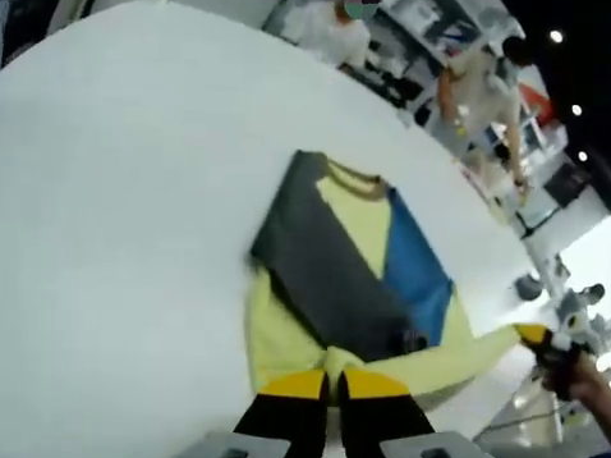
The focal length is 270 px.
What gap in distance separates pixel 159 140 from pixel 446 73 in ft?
5.62

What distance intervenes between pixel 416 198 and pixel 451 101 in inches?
45.64

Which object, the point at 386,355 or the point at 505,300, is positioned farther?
the point at 505,300

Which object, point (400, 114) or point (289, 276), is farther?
point (400, 114)

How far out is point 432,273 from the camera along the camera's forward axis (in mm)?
381

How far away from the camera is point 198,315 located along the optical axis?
0.18 metres

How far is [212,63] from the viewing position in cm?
43.3

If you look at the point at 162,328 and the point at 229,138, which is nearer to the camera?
the point at 162,328

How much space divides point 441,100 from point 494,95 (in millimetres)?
356

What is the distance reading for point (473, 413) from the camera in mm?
252

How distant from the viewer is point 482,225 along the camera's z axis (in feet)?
2.82

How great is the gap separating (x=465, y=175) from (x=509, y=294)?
875 millimetres

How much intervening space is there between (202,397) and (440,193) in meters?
0.75

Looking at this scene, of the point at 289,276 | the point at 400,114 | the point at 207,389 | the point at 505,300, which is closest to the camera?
the point at 207,389

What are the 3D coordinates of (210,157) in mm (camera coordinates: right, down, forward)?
(-105, -78, 278)

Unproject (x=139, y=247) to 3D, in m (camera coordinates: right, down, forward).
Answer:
(-0.126, 0.011, 0.179)

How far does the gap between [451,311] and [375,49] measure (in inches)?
108.92

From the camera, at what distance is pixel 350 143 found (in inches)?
20.54

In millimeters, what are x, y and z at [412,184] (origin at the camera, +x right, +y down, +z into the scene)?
(246, -106, 593)

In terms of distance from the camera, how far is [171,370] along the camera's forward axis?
0.464 feet

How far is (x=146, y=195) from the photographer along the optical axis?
20.7cm

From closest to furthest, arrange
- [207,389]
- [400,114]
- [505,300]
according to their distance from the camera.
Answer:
[207,389], [505,300], [400,114]

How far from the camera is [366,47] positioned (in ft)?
4.54
